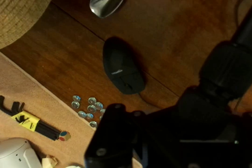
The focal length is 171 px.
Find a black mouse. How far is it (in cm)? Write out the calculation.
Position in the image: (123, 68)
Edges: (107, 39), (135, 93)
Apparent size = √((135 − 107)² + (93 − 39)²) = 61 px
Physical size ≈ 10.7 cm
Depth = focal length × physical size / apparent size = 171 × 10.7 / 61 = 30.0 cm
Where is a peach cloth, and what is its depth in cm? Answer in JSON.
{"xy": [47, 107], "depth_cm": 42.2}
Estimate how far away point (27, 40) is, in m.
0.333
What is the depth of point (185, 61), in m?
0.279
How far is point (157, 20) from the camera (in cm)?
25.5
